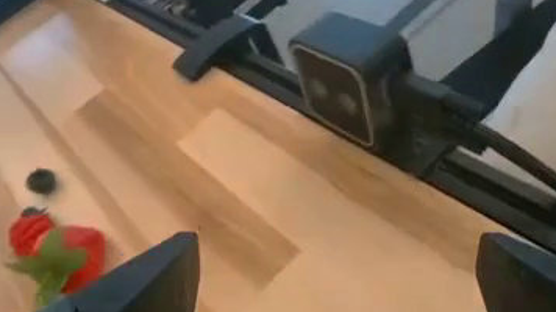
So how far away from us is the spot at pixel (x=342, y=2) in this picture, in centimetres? Around 174 centimetres
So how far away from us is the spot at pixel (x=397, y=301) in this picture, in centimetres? Around 18 centimetres
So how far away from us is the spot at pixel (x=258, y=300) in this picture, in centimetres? Around 20 centimetres
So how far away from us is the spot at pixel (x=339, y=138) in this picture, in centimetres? Around 24 centimetres
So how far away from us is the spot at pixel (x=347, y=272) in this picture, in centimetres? Around 20 centimetres
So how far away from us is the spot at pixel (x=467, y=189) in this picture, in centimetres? Around 20 centimetres
